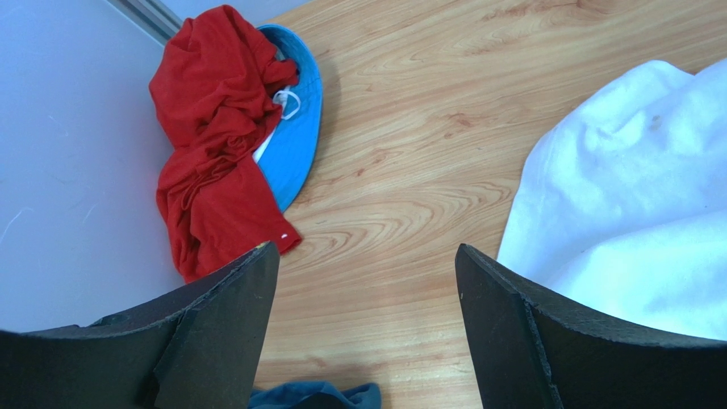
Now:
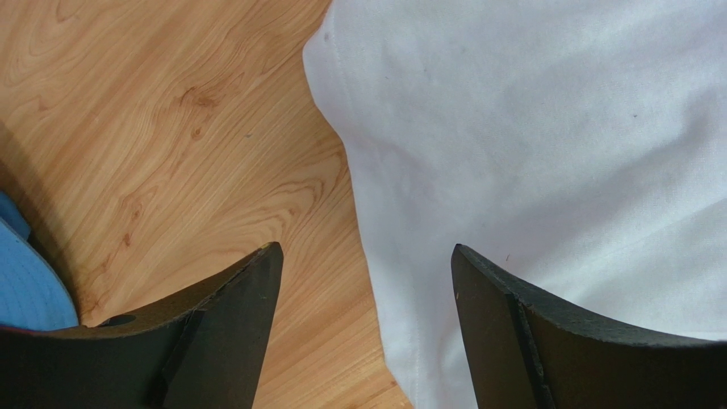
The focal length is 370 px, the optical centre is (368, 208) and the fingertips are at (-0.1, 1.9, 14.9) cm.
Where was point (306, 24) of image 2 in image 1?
[548, 110]
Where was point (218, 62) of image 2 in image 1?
[485, 108]
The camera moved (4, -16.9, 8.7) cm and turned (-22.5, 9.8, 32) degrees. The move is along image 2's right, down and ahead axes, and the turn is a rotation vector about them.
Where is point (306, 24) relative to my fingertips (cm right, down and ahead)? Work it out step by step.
Match in image 1: (548, 110)
Lens distortion: small
Corrected for the turn = (548, 110) rotated by (22.5, -9.8, -32) degrees = (376, -143)
Parallax in y = -143 - 24 = -167 px
Pixels from centre = -143 - 208 = -351 px
Depth = (focal length · move down - pixels from centre · move ahead) / parallax = (370 · (-16.9) - (-351) · 8.7) / (-167) = (-6253 - (-3053.7)) / (-167) = -3199.3 / (-167) = 19.2 cm
Right of the camera = (x - centre x) · depth / focal length = (306 - 368) · 19.2 / 370 = -3.2 cm
Down from the camera = (y - centre y) · depth / focal length = (24 - 208) · 19.2 / 370 = -9.5 cm
Offset = (right, down, depth) - fingertips = (-3.2, -9.5, 19.2) - (-0.1, 1.9, 14.9) = (-3.1, -11.4, 4.3) cm
Would closing now pinch that exact spot? no
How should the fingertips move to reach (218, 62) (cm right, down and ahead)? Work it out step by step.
Match in image 1: (485, 108)
Lens distortion: small
Corrected for the turn = (485, 108) rotated by (22.5, -9.8, -32) degrees = (310, -107)
Parallax in y = -107 - 62 = -169 px
Pixels from centre = -107 - 208 = -315 px
Depth = (focal length · move down - pixels from centre · move ahead) / parallax = (370 · (-16.9) - (-315) · 8.7) / (-169) = (-6253 - (-2740.5)) / (-169) = -3512.5 / (-169) = 20.8 cm
Right of the camera = (x - centre x) · depth / focal length = (218 - 368) · 20.8 / 370 = -8.4 cm
Down from the camera = (y - centre y) · depth / focal length = (62 - 208) · 20.8 / 370 = -8.2 cm
Offset = (right, down, depth) - fingertips = (-8.4, -8.2, 20.8) - (-0.1, 1.9, 14.9) = (-8.3, -10.1, 5.9) cm
Would closing now pinch that exact spot? no
